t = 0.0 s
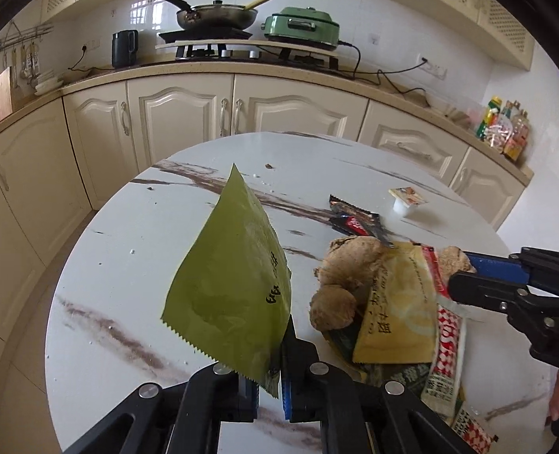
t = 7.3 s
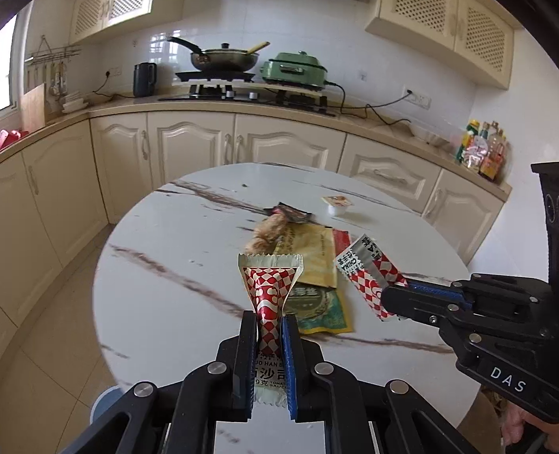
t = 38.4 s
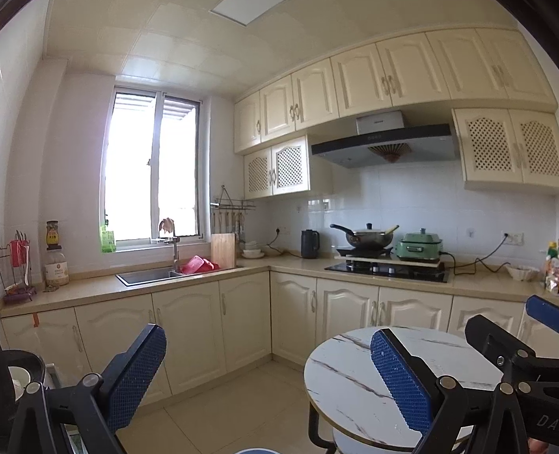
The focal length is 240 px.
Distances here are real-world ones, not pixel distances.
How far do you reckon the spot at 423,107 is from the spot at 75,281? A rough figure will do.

I'd say 101 inches.

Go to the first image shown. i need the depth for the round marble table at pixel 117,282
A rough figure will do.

About 6 inches from the camera.

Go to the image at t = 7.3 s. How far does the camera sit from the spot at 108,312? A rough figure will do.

The camera is 8 inches from the spot at 108,312.

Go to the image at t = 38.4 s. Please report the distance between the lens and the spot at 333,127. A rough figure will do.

It's roughly 74 inches from the lens.

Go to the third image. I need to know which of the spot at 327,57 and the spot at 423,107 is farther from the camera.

The spot at 327,57 is the more distant one.

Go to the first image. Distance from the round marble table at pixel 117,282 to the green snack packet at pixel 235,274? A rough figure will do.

Looks like 6 inches.

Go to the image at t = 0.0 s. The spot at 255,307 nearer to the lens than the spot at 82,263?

yep

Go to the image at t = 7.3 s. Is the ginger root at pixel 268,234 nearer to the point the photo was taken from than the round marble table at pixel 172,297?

nope

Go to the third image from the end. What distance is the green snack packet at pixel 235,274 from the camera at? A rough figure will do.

Depth: 3 inches.

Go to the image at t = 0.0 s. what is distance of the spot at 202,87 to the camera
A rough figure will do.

Around 28 inches.

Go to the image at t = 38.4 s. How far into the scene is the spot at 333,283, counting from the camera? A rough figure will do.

The camera is 65 inches from the spot at 333,283.

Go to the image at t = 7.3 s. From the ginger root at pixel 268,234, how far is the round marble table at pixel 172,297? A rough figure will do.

Looks like 5 inches.

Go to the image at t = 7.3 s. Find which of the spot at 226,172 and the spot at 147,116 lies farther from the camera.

The spot at 147,116 is more distant.

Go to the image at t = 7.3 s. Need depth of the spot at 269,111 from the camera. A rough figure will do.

Estimated at 34 inches.

